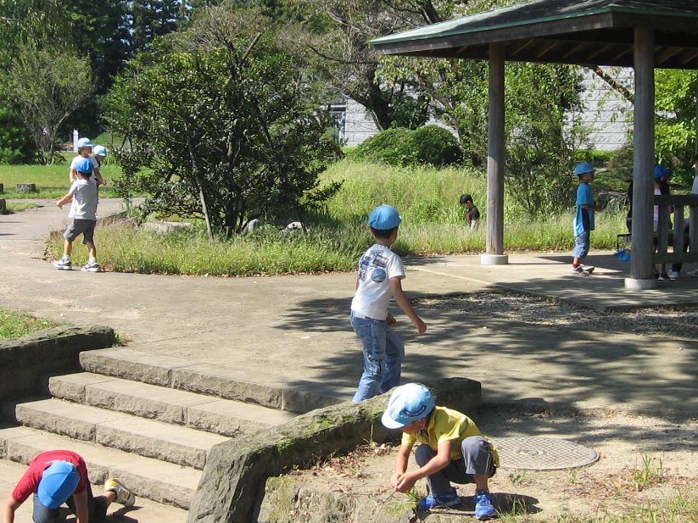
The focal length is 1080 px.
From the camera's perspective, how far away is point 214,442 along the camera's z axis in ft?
22.8

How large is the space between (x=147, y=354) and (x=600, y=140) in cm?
3031

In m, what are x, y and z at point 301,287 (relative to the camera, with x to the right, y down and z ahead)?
(-0.52, 0.29, 12.09)

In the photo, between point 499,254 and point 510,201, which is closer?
point 499,254

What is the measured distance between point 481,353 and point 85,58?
1635 inches

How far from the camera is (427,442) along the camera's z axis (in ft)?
17.1

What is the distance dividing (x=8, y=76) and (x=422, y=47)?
104 feet

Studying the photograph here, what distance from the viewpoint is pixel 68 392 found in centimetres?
818

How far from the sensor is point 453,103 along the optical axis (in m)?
25.2

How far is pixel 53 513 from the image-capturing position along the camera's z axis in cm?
638

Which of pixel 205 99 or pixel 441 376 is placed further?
pixel 205 99

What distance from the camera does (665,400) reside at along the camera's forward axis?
7.16m

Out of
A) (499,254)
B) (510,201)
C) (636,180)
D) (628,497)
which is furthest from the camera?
(510,201)

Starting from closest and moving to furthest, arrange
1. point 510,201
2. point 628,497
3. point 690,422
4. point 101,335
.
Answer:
point 628,497, point 690,422, point 101,335, point 510,201

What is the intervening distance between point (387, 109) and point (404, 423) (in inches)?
1328

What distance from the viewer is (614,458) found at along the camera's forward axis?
591cm

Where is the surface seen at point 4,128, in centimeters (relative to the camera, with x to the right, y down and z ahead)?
(-1324, -515, 4197)

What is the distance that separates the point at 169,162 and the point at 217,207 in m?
0.90

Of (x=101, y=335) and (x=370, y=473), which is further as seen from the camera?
(x=101, y=335)

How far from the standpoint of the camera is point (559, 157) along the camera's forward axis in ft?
63.8

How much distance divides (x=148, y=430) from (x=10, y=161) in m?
36.5

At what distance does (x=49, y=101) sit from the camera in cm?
4595

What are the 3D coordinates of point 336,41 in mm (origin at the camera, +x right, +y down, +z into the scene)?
(-393, -6820, 33236)
